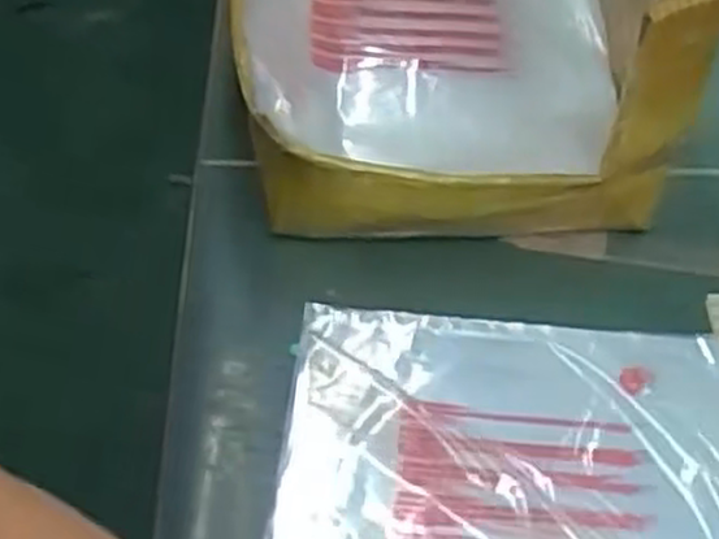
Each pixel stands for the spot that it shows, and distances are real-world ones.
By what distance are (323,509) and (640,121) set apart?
12.65 inches

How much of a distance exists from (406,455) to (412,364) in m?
0.07

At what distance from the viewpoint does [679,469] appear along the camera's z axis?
61.3 cm

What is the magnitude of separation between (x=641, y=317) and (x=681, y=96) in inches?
6.59

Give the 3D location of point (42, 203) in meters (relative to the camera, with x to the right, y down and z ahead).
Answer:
(-0.498, -0.110, 1.626)

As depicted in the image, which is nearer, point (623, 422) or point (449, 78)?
point (623, 422)

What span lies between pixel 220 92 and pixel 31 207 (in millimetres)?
978

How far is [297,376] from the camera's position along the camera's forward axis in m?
0.65

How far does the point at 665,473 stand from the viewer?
61.1 centimetres

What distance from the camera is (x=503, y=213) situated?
0.69 meters

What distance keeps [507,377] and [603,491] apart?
0.328 feet

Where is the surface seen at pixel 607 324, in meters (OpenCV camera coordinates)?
(0.180, 0.039, 0.680)

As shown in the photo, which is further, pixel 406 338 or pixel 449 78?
pixel 449 78

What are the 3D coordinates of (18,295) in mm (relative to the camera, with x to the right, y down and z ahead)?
(-503, 36, 1539)

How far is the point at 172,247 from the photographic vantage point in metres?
1.51

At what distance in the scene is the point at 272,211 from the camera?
69.5cm

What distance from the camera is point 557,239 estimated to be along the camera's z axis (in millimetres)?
725

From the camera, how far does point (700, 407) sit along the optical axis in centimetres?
64.4

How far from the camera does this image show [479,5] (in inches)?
33.13

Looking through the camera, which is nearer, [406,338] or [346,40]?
[406,338]

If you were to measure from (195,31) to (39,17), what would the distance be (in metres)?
0.29
